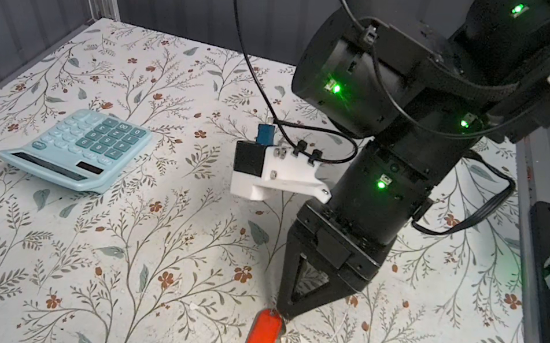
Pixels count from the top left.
- Of point (394, 309) and point (61, 87), which one is farther from the camera? Answer in JSON.
- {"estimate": "point (61, 87)"}
- Of point (117, 74) and point (422, 45), which one is farther from the camera? Answer in JSON.
- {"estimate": "point (117, 74)"}
- Of point (385, 40) and point (58, 49), which one is farther from the camera? Answer in JSON.
- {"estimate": "point (58, 49)"}
- Depth of point (534, 204) from the viewer (millimetres)? Answer in JSON.
- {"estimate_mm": 478}
